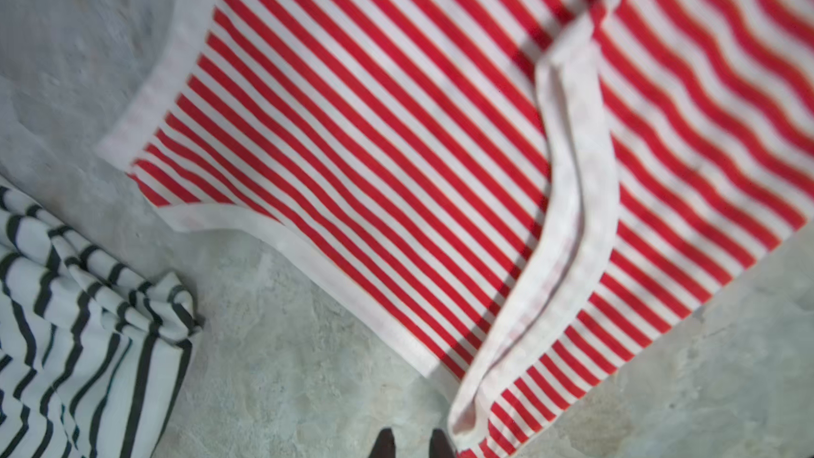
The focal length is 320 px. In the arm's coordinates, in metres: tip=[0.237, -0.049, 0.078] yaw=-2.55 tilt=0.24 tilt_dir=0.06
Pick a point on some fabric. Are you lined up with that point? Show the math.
Fabric: at (79, 339)
Spot straight below the gripper: (441, 314)
Offset right in the image ≈ -0.202 m
Offset up in the image ≈ -0.022 m
Image right, in the arm's axes = (cos(yaw), sin(yaw)) = (cos(-2.55), sin(-2.55)) = (-0.830, -0.558)
Image up, in the arm's axes = (-sin(yaw), cos(yaw)) = (0.558, -0.830)
Move = offset right × image right + offset up × image up = -0.202 × (-0.830, -0.558) + (-0.022) × (0.558, -0.830) = (0.155, 0.131) m
New position = tip + move = (0.237, -0.049) + (0.155, 0.131) = (0.392, 0.082) m
Length of the move = √(0.155² + 0.131²) = 0.203 m
Lined up (within 0.02 m)? 0.203 ≥ 0.02, so no
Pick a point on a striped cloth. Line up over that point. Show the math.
Striped cloth: at (520, 152)
Spot straight below the gripper: (441, 314)
Offset right in the image ≈ 0.030 m
Offset up in the image ≈ 0.071 m
Image right, in the arm's axes = (cos(yaw), sin(yaw)) = (cos(-2.55), sin(-2.55)) = (-0.830, -0.558)
Image up, in the arm's axes = (-sin(yaw), cos(yaw)) = (0.558, -0.830)
Move = offset right × image right + offset up × image up = 0.030 × (-0.830, -0.558) + 0.071 × (0.558, -0.830) = (0.015, -0.076) m
New position = tip + move = (0.237, -0.049) + (0.015, -0.076) = (0.252, -0.125) m
Length of the move = √(0.015² + (-0.076)²) = 0.077 m
Lined up already (within 0.02 m)? 0.077 ≥ 0.02, so no
